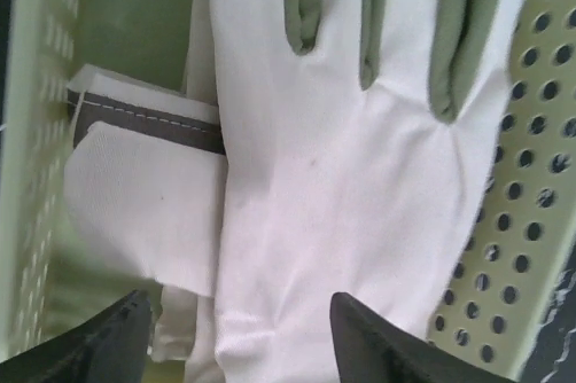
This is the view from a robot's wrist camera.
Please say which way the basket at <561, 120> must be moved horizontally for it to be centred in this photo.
left

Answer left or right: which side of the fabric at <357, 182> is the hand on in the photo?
left

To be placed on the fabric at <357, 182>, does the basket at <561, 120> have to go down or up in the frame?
down

